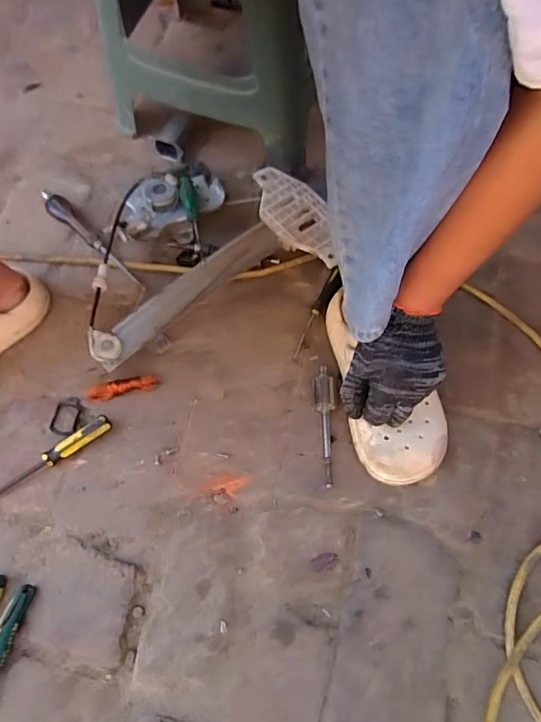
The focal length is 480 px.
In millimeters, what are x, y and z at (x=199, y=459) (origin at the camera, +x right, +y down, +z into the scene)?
(-81, 120, 554)

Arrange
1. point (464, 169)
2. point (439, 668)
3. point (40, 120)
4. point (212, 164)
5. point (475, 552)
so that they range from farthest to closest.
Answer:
point (40, 120) → point (212, 164) → point (475, 552) → point (439, 668) → point (464, 169)

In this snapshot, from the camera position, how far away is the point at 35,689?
44.9 centimetres

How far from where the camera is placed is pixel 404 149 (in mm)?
342

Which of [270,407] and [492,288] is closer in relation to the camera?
[270,407]

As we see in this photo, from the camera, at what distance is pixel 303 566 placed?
0.49 metres

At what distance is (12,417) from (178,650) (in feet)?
1.10

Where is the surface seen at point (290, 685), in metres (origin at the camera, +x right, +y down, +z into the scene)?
(0.020, 0.320, 0.430)

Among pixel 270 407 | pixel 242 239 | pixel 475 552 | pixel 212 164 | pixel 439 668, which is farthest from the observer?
pixel 212 164

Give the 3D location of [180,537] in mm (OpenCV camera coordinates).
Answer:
(-99, 199, 514)

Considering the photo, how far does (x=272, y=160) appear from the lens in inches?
27.99

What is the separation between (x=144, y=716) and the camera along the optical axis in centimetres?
43.2

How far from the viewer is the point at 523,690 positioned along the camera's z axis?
0.41 meters

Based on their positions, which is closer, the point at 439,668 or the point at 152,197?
the point at 439,668

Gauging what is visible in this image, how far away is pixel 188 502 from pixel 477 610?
33.1 cm

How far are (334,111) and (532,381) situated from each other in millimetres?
401

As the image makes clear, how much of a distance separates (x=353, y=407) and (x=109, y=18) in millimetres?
566

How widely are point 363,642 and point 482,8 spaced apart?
488 mm

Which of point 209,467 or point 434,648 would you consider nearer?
point 434,648

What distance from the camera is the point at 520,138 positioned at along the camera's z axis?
1.087 ft

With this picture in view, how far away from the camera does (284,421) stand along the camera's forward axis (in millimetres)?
573

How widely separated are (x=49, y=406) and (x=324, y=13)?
48.4 centimetres

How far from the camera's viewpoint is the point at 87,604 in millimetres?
480
